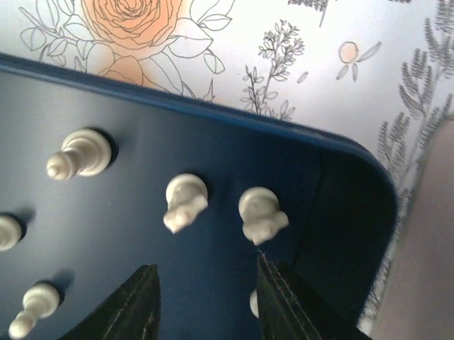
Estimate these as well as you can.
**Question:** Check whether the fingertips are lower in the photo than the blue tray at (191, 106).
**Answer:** Yes.

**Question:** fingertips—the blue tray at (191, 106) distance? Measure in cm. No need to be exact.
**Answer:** Something like 6 centimeters.

